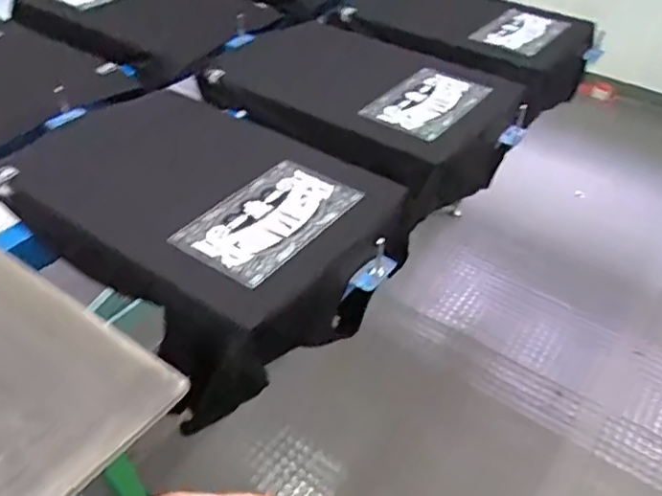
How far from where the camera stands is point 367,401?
1.90 meters

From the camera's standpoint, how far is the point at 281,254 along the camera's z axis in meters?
0.88

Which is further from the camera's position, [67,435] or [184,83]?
[184,83]

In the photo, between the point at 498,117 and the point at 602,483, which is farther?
the point at 602,483

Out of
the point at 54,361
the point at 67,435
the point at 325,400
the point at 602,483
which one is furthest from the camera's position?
the point at 325,400

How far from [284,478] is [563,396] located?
812 millimetres

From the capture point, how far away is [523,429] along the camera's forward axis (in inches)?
65.31

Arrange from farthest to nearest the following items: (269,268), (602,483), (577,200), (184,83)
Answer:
(577,200)
(602,483)
(184,83)
(269,268)

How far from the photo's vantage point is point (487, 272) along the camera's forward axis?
1.99 metres

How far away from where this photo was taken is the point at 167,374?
28.49 inches

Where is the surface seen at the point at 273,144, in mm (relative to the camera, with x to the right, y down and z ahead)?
(-107, -194, 1120)

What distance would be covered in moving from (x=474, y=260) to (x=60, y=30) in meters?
1.42

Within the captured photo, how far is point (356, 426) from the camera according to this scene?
1946mm

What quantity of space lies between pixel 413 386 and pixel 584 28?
110.2 centimetres

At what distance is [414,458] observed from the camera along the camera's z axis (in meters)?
1.90

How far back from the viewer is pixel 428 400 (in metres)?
1.80

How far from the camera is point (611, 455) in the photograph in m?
1.58

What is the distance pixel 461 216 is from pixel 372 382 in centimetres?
71.3

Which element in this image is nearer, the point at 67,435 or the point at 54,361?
the point at 67,435

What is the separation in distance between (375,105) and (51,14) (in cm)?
84.6

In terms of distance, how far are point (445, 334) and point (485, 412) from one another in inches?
10.10

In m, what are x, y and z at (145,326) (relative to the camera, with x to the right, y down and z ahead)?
(-0.303, 0.129, 0.983)

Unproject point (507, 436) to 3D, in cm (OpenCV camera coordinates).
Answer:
(50.1, 53.5, 169.6)
